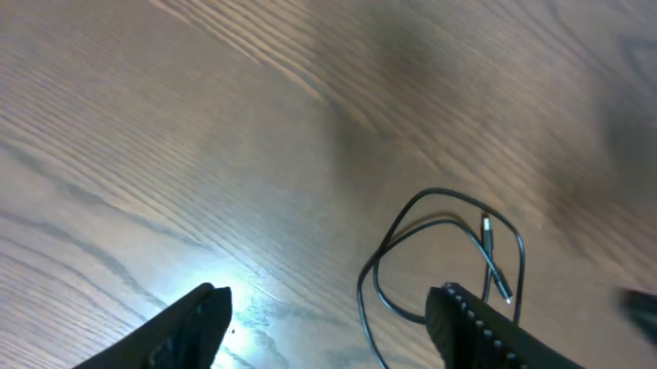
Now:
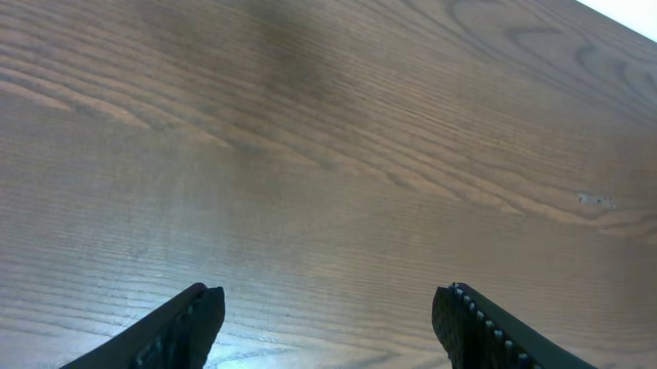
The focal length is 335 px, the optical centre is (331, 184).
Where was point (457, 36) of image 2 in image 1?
out of view
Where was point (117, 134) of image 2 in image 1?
[351, 132]
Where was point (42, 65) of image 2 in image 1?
[317, 64]
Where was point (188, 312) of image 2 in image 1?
on the gripper
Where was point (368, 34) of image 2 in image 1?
[589, 97]
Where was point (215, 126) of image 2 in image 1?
[427, 147]
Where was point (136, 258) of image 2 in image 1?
[335, 238]
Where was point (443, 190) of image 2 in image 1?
[628, 275]
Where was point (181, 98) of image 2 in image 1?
[407, 116]
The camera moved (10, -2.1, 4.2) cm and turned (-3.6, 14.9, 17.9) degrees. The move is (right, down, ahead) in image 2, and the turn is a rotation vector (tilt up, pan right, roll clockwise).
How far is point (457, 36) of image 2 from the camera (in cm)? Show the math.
Match in image 1: out of view, so can't triangulate
Estimated depth: about 42.7 cm
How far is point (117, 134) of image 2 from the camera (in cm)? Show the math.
Match in image 1: (351, 132)
Lens distortion: small
Without the rotation = (351, 132) rotated by (3.6, -14.9, -17.9) degrees = (243, 119)
Parallax in x = 243 - 117 = 126 px
Pixels from centre = 243 - 331 = -88 px
Depth = (focal length * move right - pixels from centre * move ahead) / parallax = (335 * 10 - (-88) * 4.2) / 126 = (3350 - (-369.6)) / 126 = 3719.6 / 126 = 29.5 cm
